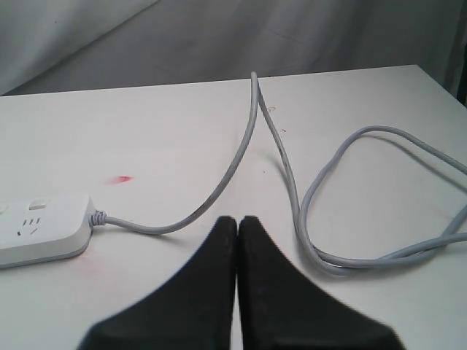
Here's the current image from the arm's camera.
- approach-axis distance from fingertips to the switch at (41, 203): 233 mm.
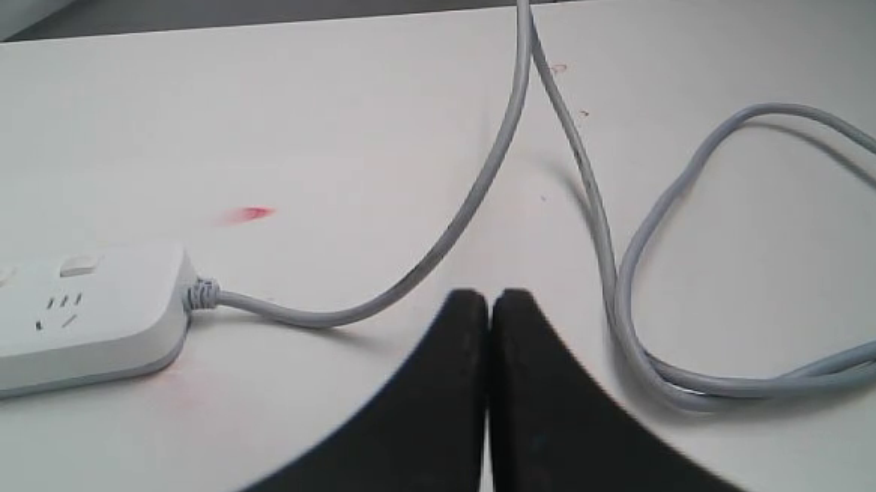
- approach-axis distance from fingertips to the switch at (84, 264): 233 mm.
